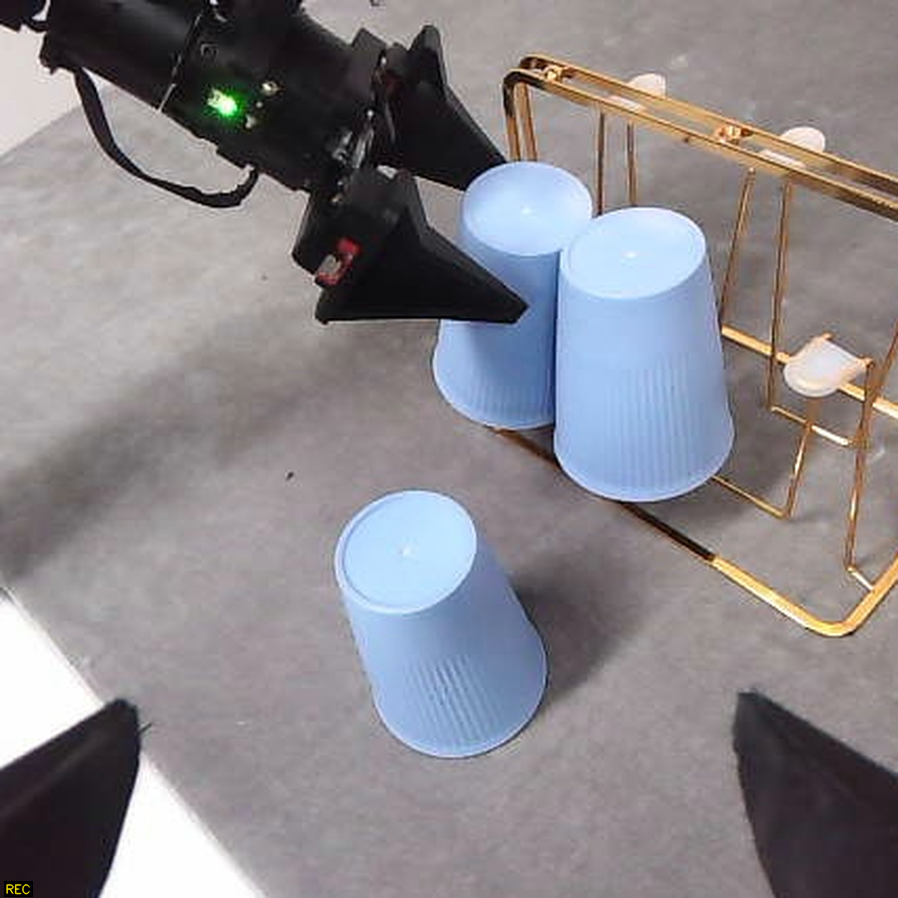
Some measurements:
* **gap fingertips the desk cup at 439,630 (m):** 0.217
